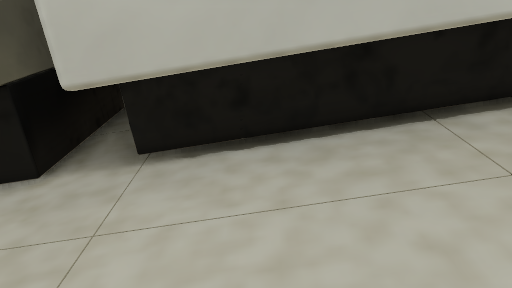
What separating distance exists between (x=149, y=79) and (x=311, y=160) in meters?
0.198

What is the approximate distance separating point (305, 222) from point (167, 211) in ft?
0.377

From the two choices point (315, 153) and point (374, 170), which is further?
point (315, 153)

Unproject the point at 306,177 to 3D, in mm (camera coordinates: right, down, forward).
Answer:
(42, 28, 363)

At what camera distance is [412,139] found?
40.4 centimetres

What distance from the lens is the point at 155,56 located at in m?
0.370

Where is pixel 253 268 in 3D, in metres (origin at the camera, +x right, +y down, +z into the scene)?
(-0.001, 0.072, 0.253)

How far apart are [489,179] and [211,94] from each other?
0.919 ft

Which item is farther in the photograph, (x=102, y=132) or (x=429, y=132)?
(x=102, y=132)

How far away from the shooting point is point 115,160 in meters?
0.494

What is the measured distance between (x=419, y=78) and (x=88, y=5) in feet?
1.088

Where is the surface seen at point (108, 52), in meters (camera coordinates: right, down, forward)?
(-0.124, -0.077, 0.370)

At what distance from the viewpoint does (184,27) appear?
0.363 m

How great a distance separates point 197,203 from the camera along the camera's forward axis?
350 millimetres

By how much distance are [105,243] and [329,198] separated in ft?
0.537

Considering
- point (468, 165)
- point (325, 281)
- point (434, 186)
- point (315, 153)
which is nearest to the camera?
point (325, 281)

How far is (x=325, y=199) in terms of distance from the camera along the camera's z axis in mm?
320

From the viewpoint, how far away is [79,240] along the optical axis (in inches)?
12.72

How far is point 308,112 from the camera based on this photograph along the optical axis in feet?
1.574

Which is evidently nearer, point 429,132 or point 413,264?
point 413,264

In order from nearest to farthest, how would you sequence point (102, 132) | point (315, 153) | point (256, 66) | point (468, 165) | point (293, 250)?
point (293, 250)
point (468, 165)
point (315, 153)
point (256, 66)
point (102, 132)

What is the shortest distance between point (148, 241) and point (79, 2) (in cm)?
20.2

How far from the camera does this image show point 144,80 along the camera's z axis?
0.470m
